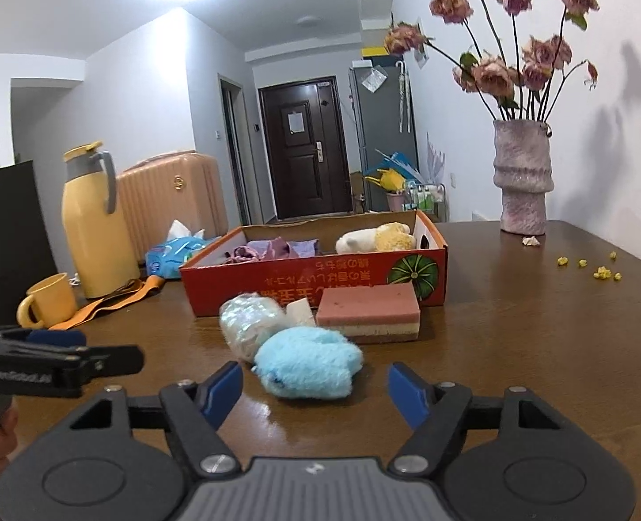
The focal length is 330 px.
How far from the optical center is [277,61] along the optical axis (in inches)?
167.07

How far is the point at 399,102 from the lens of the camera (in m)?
2.794

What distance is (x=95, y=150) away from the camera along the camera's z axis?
0.522 m

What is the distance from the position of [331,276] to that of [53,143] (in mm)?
4222

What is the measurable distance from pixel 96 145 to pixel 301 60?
4609 mm

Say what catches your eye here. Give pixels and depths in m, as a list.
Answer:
- blue plush (309, 362): 0.237 m

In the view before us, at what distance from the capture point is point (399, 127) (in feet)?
9.437

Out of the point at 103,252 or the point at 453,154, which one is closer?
the point at 103,252

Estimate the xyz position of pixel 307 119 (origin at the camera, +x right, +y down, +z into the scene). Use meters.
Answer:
(-0.182, -2.081, 4.534)

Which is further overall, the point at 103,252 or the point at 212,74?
the point at 212,74

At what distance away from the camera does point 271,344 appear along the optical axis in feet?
0.856

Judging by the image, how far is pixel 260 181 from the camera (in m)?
4.435

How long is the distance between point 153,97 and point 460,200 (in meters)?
2.764

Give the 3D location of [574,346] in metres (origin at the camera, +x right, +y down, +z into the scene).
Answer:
(0.247, 0.076, 0.240)

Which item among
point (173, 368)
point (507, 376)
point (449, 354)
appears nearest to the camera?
point (507, 376)

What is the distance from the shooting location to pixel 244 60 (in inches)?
157.18

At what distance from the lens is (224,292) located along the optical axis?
0.394 meters

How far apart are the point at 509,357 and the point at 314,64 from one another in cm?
497.1
